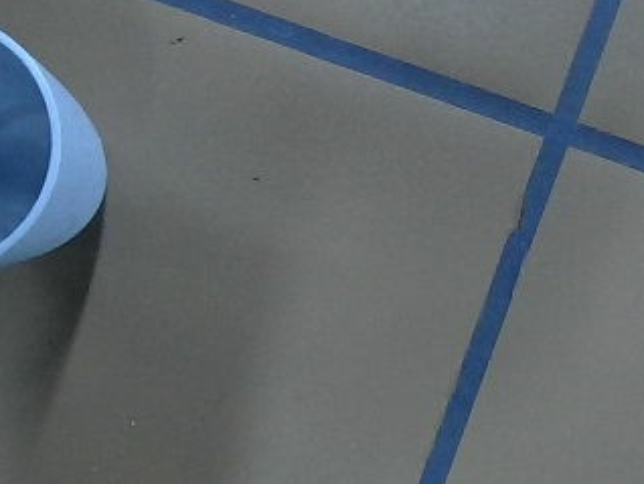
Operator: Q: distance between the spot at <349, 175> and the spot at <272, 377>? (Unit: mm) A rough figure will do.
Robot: About 88 mm
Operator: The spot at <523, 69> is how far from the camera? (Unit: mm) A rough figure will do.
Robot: About 381 mm
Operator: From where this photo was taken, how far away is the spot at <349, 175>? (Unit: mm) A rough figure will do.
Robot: About 381 mm
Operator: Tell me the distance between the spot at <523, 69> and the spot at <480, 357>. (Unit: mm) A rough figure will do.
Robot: About 118 mm
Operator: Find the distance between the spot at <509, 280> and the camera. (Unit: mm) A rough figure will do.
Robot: About 379 mm
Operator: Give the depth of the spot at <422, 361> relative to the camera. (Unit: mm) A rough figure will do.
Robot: About 378 mm
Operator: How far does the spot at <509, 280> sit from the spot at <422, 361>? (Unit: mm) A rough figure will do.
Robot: About 48 mm
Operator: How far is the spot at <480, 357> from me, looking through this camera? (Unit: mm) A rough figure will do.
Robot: About 378 mm
